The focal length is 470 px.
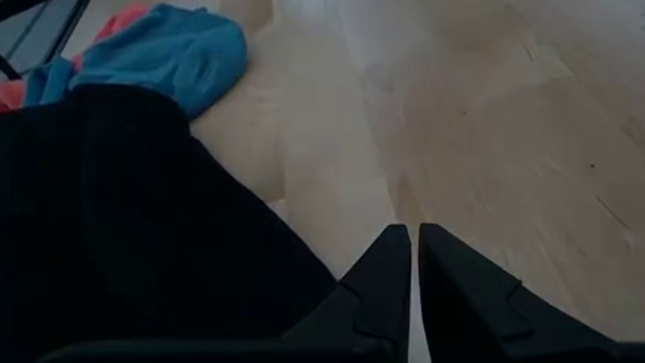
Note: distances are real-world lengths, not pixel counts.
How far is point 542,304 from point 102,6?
1.694ft

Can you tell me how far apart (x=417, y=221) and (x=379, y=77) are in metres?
0.09

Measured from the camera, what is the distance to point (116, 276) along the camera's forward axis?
14.2 centimetres

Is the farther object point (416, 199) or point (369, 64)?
point (369, 64)

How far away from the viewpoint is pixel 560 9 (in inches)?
8.32

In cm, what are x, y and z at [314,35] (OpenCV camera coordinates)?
(-0.4, -8.8, 28.2)

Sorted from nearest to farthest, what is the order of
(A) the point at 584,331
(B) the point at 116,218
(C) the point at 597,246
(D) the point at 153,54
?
(A) the point at 584,331 < (C) the point at 597,246 < (B) the point at 116,218 < (D) the point at 153,54

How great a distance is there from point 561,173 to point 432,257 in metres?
0.09

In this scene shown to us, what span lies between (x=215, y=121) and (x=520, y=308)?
0.22m

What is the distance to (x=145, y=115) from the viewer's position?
0.23 metres

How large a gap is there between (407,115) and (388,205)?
0.05m

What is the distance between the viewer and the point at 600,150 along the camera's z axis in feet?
0.52

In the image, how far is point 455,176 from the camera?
0.17m

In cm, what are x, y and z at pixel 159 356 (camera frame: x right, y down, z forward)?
(-1.2, 1.3, 3.7)

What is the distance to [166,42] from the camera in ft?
0.99

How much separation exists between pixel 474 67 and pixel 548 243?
9.7 centimetres

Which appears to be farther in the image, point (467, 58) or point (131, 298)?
point (467, 58)

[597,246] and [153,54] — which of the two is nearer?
[597,246]

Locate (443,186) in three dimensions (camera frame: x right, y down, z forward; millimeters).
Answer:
(46, 2, 174)

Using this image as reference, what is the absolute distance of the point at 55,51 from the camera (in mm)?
439

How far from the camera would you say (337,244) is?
6.96 inches

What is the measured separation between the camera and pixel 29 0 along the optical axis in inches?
22.01

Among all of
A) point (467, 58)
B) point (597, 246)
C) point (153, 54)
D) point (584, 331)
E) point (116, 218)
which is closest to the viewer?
point (584, 331)
